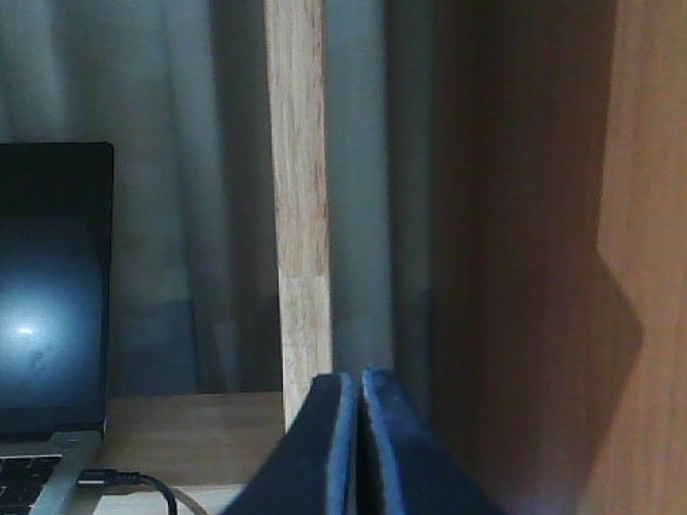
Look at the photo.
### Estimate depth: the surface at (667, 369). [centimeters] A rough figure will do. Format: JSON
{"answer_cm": 33}

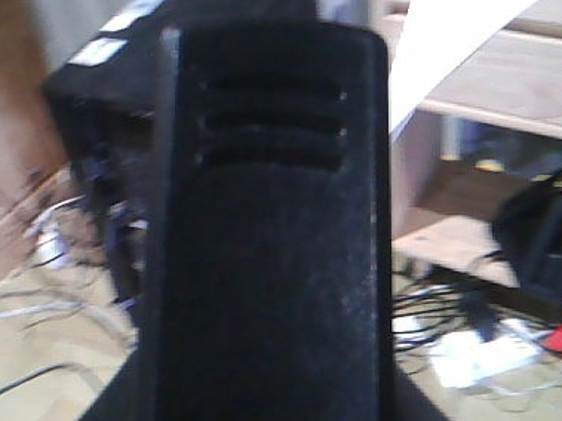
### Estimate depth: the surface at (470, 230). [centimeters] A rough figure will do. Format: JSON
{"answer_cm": 142}

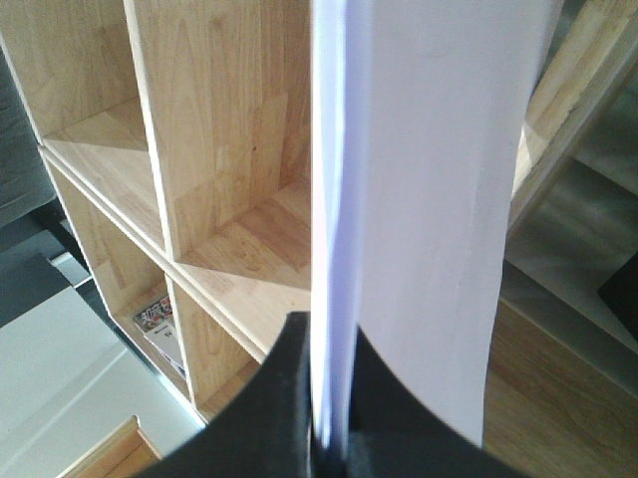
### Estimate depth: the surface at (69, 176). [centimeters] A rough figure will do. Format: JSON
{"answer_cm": 76}

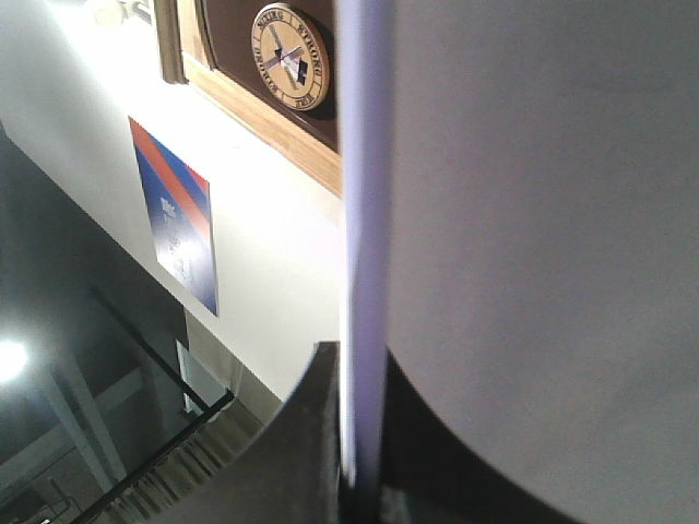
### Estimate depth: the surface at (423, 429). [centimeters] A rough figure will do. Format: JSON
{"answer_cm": 8}

